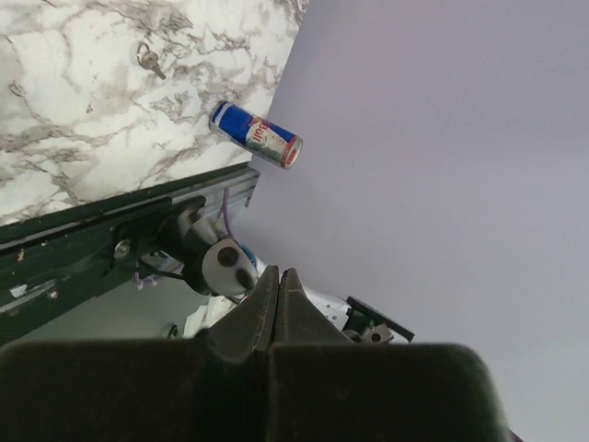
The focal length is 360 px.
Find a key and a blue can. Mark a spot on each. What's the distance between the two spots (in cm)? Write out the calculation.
Key: pixel (147, 60), depth ~ 36.7 cm
Blue can: pixel (256, 134), depth ~ 51.2 cm
Gap across the image ~ 10.4 cm
Depth gap = 51.2 - 36.7 = 14.5 cm
Straight-line distance = sqrt(gap across the image**2 + depth gap**2) = sqrt(10.4**2 + 14.5**2) = 17.8 cm
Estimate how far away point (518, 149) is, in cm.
62.1
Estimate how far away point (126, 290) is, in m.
0.56
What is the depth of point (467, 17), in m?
0.60
